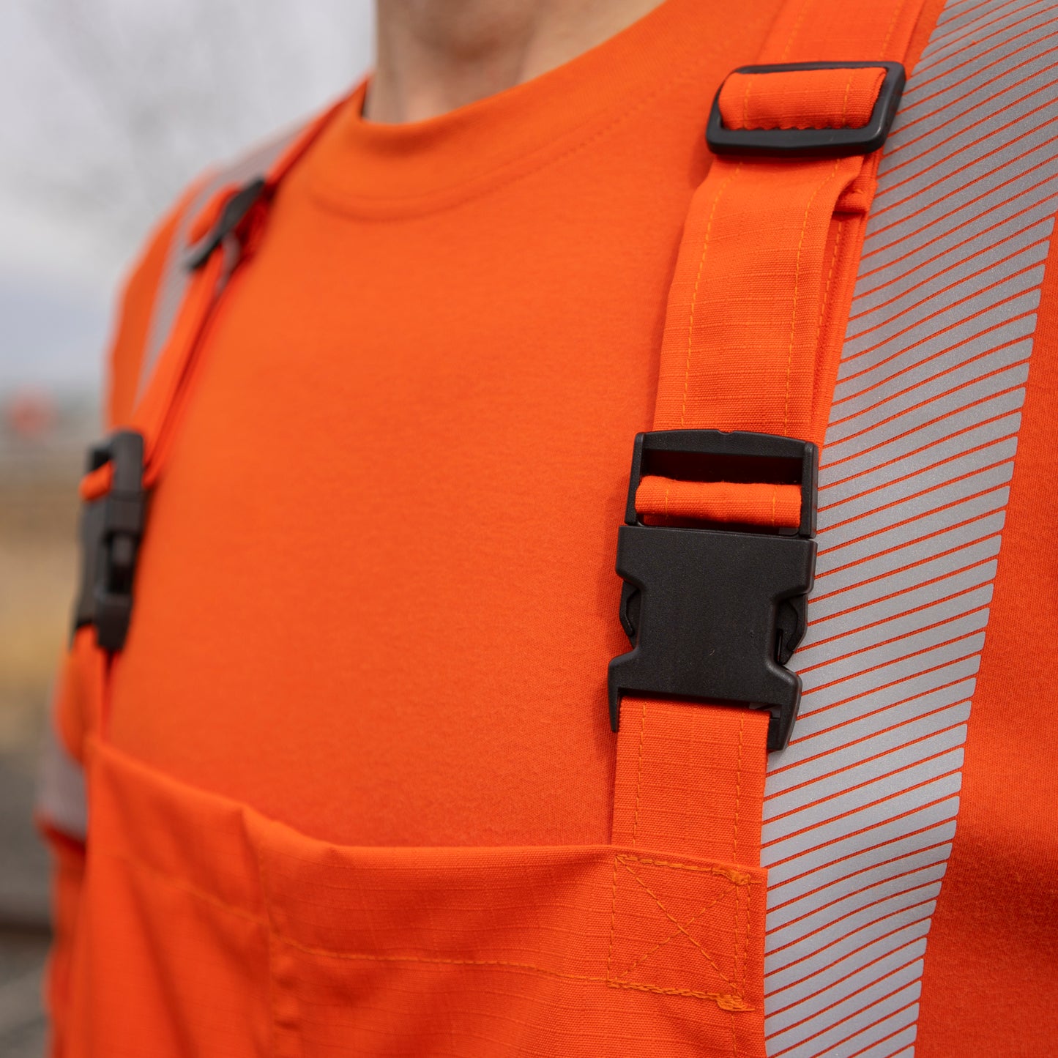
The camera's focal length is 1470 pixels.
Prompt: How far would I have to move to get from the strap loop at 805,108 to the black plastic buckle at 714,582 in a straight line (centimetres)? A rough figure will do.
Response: 13 centimetres

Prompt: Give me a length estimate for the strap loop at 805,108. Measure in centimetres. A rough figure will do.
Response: Best guess, 5 centimetres.

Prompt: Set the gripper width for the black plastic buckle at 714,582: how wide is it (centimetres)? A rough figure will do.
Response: Roughly 5 centimetres.

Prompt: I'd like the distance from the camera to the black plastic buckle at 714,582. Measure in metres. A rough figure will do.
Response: 0.36 metres, roughly.

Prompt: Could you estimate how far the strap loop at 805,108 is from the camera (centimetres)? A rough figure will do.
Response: 39 centimetres or so.

